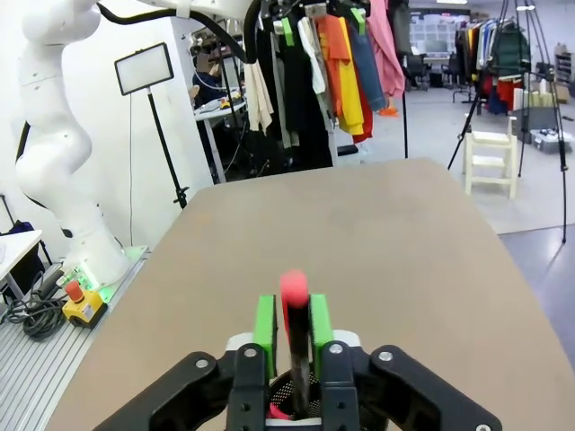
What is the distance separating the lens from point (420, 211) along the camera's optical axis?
0.531 m

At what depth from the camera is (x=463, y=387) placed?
251 millimetres

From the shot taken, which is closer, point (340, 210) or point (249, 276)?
point (249, 276)

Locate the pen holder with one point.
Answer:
(286,391)

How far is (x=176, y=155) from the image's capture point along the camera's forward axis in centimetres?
181.6

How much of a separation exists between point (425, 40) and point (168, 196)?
18.760ft

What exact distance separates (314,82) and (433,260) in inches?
54.49

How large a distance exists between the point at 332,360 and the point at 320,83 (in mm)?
1660

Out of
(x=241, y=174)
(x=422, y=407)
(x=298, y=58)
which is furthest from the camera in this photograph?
(x=241, y=174)

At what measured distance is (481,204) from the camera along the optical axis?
2.144 m

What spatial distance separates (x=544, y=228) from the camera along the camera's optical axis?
172.4 centimetres

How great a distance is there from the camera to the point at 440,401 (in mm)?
75

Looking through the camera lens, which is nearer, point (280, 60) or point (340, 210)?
point (340, 210)

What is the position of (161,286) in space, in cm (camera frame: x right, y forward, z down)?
(-20.2, 48.8, 10.2)

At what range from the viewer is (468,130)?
2.183 meters

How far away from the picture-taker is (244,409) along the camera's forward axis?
0.082 meters

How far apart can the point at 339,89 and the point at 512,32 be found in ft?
10.907

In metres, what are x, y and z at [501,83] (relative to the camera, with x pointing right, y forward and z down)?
(2.964, 3.520, -1.938)
